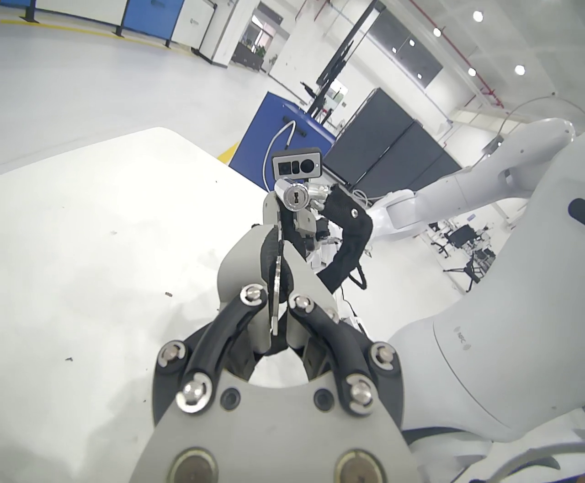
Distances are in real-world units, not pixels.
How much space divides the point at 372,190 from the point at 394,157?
2.270 ft

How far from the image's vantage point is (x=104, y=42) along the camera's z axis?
8.134ft

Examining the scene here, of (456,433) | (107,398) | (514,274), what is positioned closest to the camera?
(107,398)

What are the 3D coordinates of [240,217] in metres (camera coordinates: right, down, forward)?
(-0.101, -0.071, 0.563)

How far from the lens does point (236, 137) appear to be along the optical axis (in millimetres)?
2815

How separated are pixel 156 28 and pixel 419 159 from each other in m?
4.956

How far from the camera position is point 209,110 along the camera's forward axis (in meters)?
2.912

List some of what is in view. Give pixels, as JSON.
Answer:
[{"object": "key", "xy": [274, 284]}]

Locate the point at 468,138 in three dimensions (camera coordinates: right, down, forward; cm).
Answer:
(483.0, -272.1, 527.2)

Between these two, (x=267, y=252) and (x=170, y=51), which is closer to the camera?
(x=267, y=252)

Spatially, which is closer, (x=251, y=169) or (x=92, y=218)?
(x=92, y=218)

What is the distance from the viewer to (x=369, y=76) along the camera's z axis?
5.233 meters

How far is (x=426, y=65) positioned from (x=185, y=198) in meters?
7.273

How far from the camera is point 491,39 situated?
11.754 ft

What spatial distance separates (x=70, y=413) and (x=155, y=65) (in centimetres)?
418.6

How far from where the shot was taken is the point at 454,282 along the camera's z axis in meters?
4.252

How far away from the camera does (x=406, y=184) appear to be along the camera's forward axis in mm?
4002

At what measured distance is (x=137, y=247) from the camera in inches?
13.56
